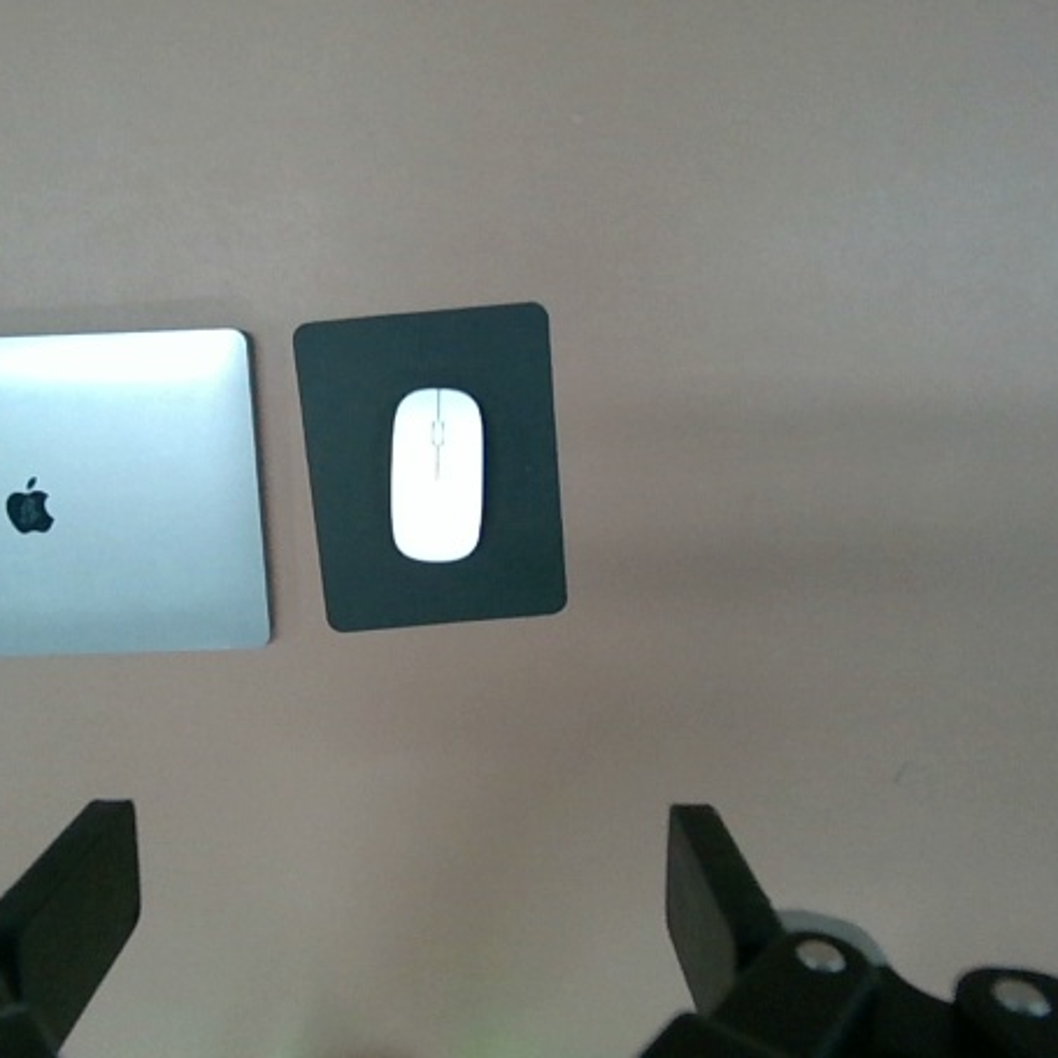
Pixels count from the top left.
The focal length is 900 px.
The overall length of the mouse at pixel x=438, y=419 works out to 11.1 centimetres.
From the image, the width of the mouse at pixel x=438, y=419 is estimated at 5.7 centimetres.
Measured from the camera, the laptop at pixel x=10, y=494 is 58.4 centimetres away.
